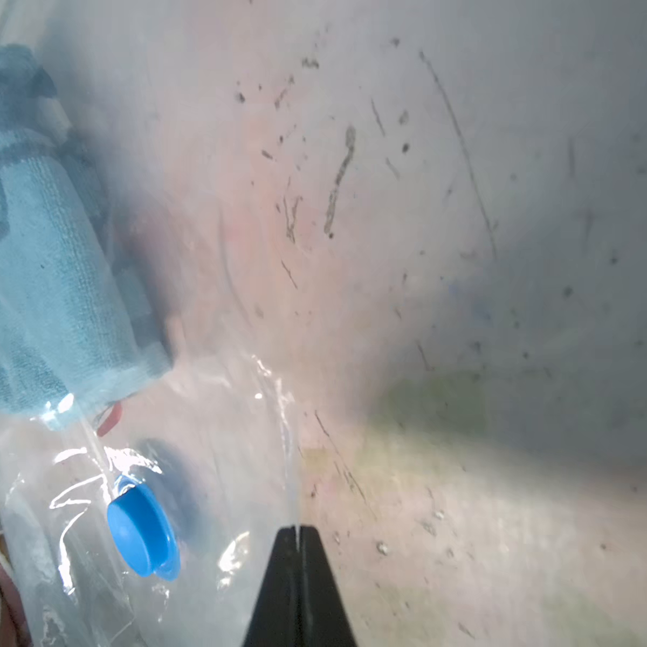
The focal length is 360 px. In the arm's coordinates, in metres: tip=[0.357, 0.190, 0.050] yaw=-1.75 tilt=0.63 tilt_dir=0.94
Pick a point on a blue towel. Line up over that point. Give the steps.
Blue towel: pixel (56, 293)
Spot straight below the gripper: (350, 475)
Error right in the picture ≈ -0.115 m
Error up in the picture ≈ 0.054 m
Picture right, in the arm's axes = (cos(yaw), sin(yaw)) = (cos(-1.75), sin(-1.75)) = (-0.178, -0.984)
Picture up, in the arm's axes = (-sin(yaw), cos(yaw)) = (0.984, -0.178)
Move = error right · picture right + error up · picture up = -0.115 · (-0.178, -0.984) + 0.054 · (0.984, -0.178) = (0.074, 0.104) m
New position = tip + move = (0.357, 0.190) + (0.074, 0.104) = (0.431, 0.294) m
Length of the move = √(0.074² + 0.104²) = 0.128 m
Lined up before the move (within 0.02 m)? 0.128 ≥ 0.02, so no
